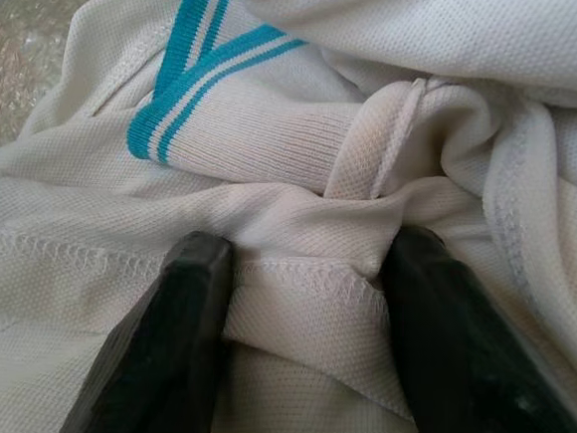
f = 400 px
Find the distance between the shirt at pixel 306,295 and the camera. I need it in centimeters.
About 7.9 centimeters.
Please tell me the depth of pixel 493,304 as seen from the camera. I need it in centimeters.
About 6.3 centimeters.
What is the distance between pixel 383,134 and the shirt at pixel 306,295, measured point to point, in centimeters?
About 3.4 centimeters.
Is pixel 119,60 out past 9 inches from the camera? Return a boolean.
False
